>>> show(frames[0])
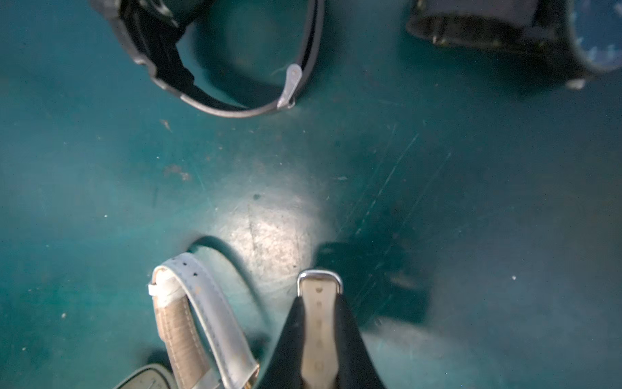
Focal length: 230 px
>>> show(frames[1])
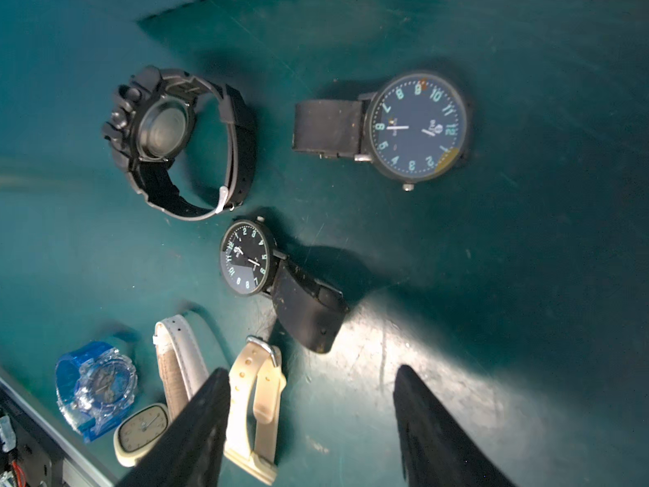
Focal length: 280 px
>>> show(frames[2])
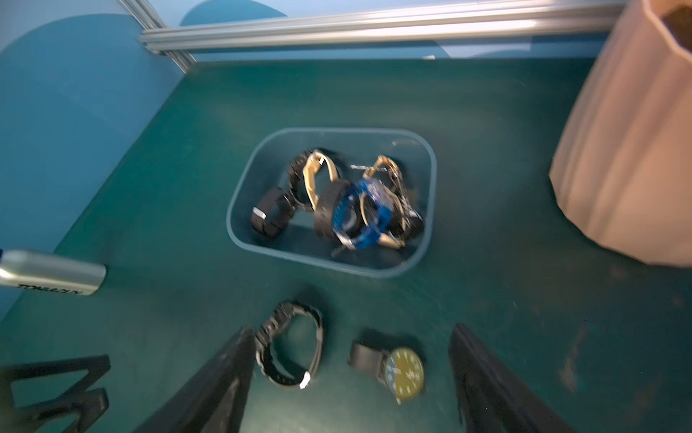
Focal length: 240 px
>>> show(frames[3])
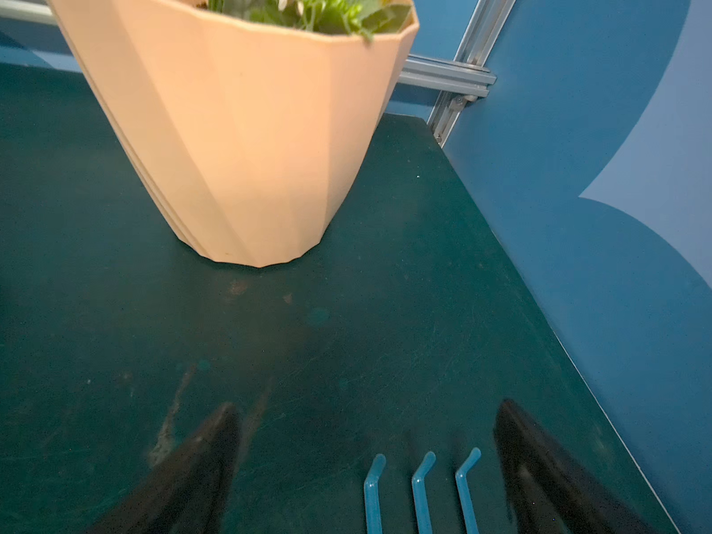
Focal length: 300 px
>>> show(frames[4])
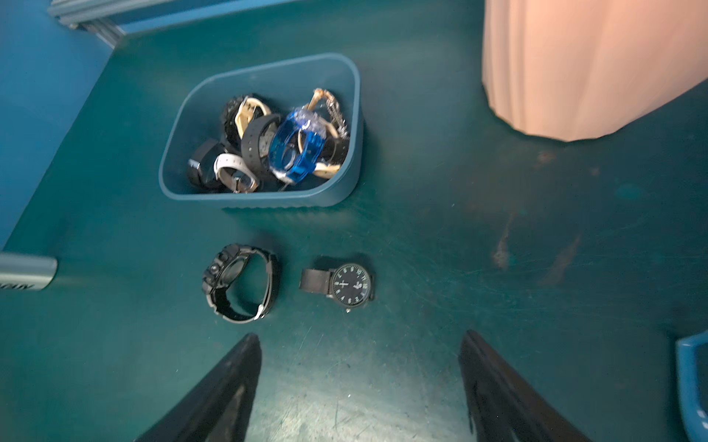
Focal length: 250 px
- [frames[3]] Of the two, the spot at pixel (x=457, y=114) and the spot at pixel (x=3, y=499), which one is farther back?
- The spot at pixel (x=457, y=114) is farther.
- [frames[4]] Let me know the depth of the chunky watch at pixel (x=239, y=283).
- Depth: 29.4 centimeters.
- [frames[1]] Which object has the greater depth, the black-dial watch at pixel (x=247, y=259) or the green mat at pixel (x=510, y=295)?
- The black-dial watch.
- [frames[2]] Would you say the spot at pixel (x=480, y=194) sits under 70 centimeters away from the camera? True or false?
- true
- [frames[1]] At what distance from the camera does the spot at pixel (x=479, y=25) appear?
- About 11.5 centimeters from the camera.
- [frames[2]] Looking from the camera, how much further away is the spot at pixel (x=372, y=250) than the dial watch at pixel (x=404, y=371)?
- Just about 7.1 centimeters.
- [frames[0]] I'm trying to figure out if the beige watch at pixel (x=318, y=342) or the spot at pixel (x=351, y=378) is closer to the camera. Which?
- The nearer one is the spot at pixel (x=351, y=378).
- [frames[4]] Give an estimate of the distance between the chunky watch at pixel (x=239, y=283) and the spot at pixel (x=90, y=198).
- Around 34.7 centimeters.
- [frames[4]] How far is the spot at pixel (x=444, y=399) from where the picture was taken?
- Close to 21.0 centimeters.
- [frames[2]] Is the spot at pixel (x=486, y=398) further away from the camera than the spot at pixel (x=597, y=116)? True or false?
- false
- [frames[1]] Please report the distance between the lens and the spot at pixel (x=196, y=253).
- Approximately 18.1 centimeters.
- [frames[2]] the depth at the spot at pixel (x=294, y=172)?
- It's roughly 33.3 centimeters from the lens.
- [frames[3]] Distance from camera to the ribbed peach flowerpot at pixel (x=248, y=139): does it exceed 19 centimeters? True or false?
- false
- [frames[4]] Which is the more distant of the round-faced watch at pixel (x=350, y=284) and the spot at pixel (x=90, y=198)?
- The spot at pixel (x=90, y=198) is more distant.
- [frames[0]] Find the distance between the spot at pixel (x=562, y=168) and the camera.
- 8.7 centimeters, roughly.
